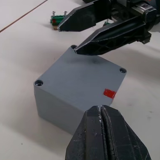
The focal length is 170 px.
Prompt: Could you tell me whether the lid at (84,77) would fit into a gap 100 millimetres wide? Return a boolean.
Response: True

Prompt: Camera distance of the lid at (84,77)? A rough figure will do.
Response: Approximately 6 inches.

